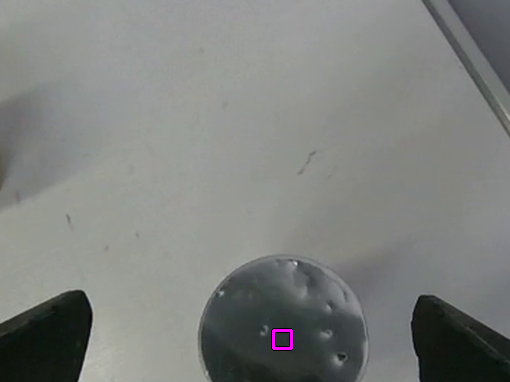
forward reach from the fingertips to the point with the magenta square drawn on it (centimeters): 1.1
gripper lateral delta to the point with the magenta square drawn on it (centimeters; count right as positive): +1.0
